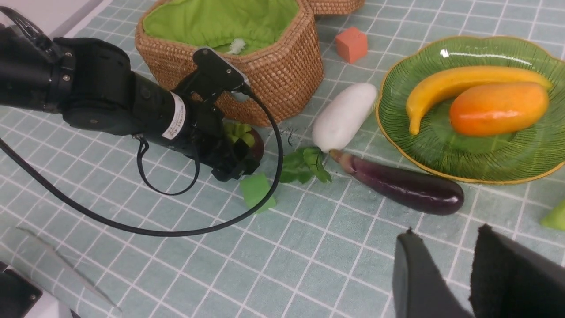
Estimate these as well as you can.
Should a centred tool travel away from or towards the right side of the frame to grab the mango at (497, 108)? towards
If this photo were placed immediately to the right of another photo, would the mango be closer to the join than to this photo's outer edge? no
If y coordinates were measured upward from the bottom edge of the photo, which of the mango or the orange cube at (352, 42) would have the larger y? the orange cube
